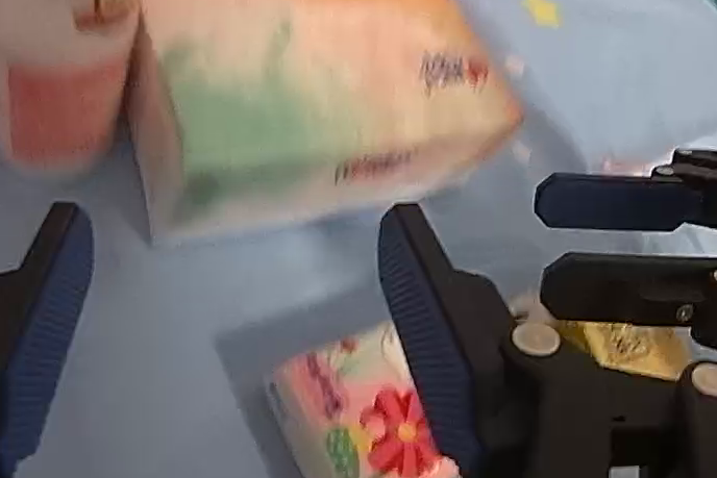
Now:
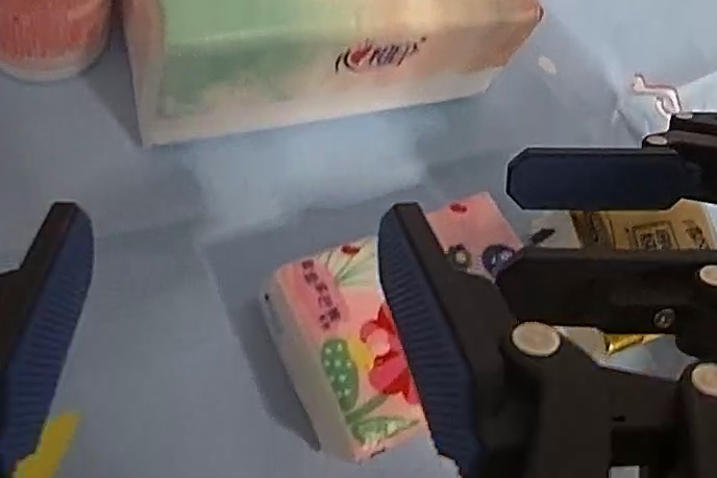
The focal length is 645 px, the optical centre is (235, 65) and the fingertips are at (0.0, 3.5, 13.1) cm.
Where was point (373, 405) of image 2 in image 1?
out of view
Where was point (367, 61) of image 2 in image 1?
[364, 172]
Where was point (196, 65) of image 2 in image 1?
[210, 179]
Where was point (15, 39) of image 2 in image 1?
[30, 144]
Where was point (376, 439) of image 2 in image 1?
out of view
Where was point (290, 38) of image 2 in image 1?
[296, 155]
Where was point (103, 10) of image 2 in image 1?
[114, 111]
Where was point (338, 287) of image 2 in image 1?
[339, 380]
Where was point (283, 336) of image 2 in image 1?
[289, 422]
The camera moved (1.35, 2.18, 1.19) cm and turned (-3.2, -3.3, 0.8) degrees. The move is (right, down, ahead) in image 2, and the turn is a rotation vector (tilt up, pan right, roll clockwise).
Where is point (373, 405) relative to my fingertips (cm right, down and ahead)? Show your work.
Same point in image 1: out of view, so can't triangulate
Estimated depth ≈ 13.2 cm
Right of the camera ≈ 3.2 cm
Down from the camera ≈ 7.9 cm
Offset = (right, down, depth) − fingertips = (3.2, 7.9, 13.2) − (0.0, 3.5, 13.1) = (3.2, 4.4, 0.1) cm
Between the fingers? no
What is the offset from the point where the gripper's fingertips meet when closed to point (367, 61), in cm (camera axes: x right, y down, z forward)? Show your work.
Same point in image 1: (364, 172)
Lens distortion: small
With the camera's turn undone = (364, 172) rotated by (3.2, 3.3, -0.8) degrees = (403, 134)
Shift in y = 134 − 61 = 73 px
Pixels from centre = 134 − 65 = 69 px
Depth = (focal length × move down − pixels from centre × move ahead) / shift = (645 × 2.18 − 69 × 1.19) / 73 = (1406.1 − 82.11) / 73 = 1323.99 / 73 = 18.1 cm
Right of the camera = (x − centre x) × depth / focal length = (367 − 235) × 18.1 / 645 = 3.7 cm
Down from the camera = (y − centre y) × depth / focal length = (61 − 65) × 18.1 / 645 = -0.1 cm
Offset = (right, down, depth) − fingertips = (3.7, -0.1, 18.1) − (0.0, 3.5, 13.1) = (3.7, -3.6, 5.0) cm
Between the fingers? no
